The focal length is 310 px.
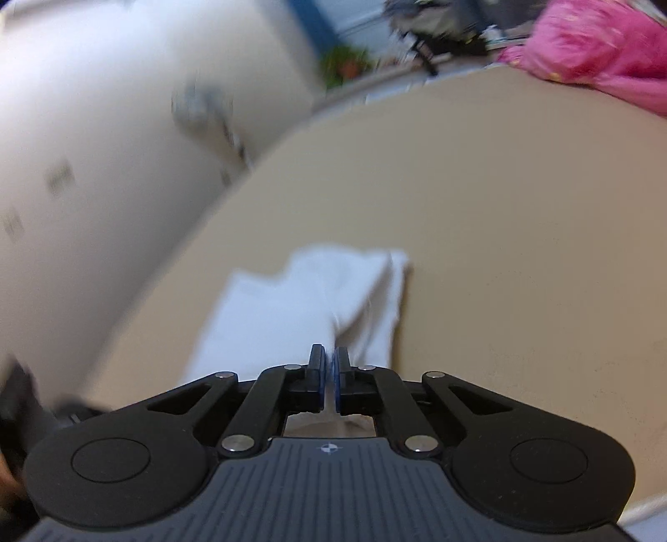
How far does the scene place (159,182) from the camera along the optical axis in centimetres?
171.0

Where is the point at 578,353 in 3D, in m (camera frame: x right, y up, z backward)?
(0.217, -0.066, -0.209)

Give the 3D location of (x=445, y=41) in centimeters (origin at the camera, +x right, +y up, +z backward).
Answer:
(69.8, 152.2, -146.1)

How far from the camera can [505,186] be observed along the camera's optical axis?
0.424m

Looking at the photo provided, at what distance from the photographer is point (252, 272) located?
22.71 inches

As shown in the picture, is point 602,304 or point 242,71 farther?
point 242,71

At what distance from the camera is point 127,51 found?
136.3cm

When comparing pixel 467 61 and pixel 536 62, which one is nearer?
pixel 536 62

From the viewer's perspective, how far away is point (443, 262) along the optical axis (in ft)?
1.224

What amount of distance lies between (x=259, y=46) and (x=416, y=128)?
66.17 inches

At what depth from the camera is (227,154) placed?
216.9cm

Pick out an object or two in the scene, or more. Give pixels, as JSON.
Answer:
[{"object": "white garment", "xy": [300, 308]}]

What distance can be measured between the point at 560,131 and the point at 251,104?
2.116 metres

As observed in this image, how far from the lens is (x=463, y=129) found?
64.5 cm

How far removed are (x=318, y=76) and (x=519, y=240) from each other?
2.334 meters

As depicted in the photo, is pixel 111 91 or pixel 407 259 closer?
pixel 407 259

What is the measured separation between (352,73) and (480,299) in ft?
7.656

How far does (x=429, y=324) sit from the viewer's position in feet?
1.049
